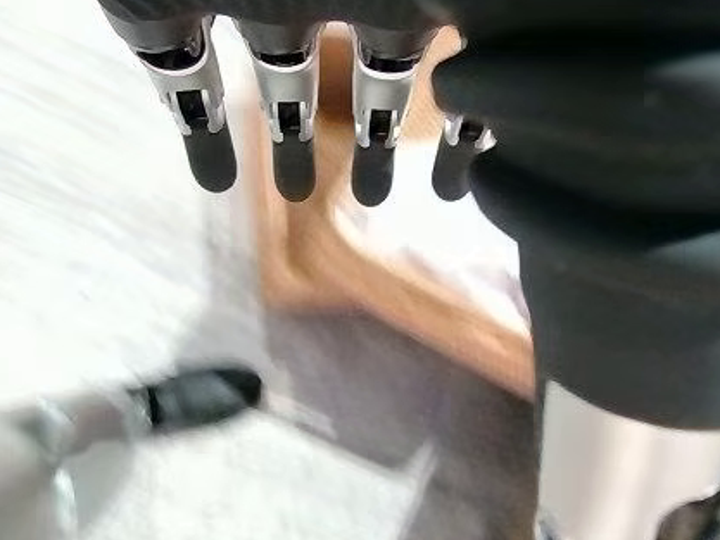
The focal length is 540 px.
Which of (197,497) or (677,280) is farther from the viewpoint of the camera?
(197,497)

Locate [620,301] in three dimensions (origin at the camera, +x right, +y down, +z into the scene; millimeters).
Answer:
(29, 4, 64)

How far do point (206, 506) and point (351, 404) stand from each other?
0.18 m

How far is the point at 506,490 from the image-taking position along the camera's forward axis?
2.000 ft

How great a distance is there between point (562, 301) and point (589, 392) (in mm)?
14

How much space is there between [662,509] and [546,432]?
0.02 meters

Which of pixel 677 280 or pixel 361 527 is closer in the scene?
pixel 677 280

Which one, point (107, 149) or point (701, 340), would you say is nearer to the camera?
point (701, 340)

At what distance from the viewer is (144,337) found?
1.807ft

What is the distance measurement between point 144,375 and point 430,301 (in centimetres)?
31.8

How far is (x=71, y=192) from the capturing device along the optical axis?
572 mm

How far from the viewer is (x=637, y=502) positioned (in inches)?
3.12

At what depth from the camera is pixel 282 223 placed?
0.53m

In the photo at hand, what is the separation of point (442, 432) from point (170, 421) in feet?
0.98

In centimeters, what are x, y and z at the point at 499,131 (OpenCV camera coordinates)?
(1.7, -1.7, 6.9)

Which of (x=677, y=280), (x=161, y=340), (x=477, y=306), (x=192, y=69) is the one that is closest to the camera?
(x=677, y=280)

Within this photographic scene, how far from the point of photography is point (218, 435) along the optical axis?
0.54 m

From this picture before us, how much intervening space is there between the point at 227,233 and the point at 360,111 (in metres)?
0.47

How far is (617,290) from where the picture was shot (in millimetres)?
63

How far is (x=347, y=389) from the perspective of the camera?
1.946 feet

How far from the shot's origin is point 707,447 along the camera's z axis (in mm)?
71

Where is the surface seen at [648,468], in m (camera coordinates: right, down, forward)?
(0.039, 0.027, 0.075)

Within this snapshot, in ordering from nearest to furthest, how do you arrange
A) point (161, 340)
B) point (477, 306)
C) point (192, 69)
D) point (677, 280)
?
point (677, 280), point (192, 69), point (477, 306), point (161, 340)
